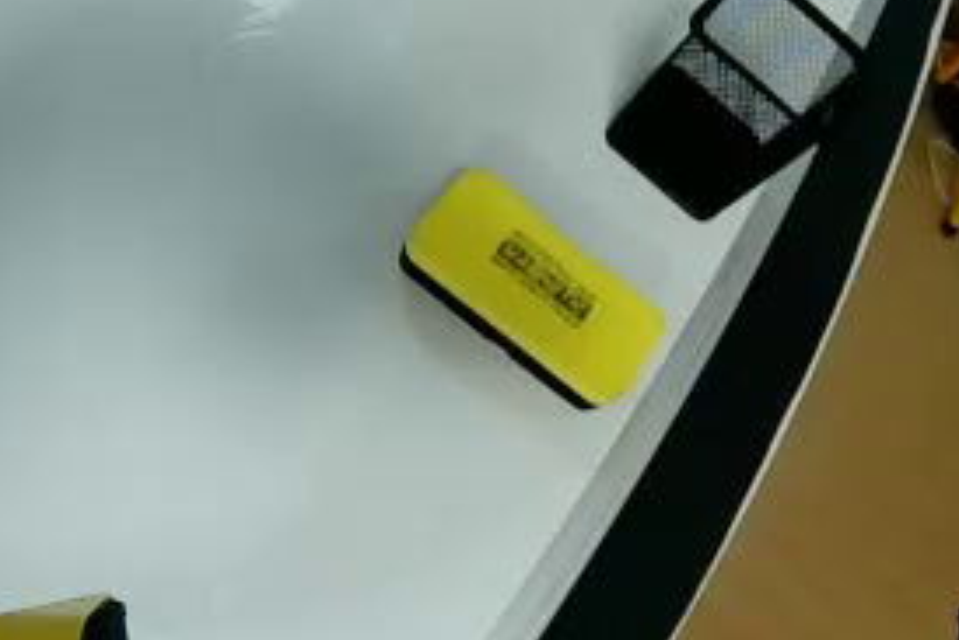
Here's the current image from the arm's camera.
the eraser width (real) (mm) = 54
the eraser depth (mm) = 301
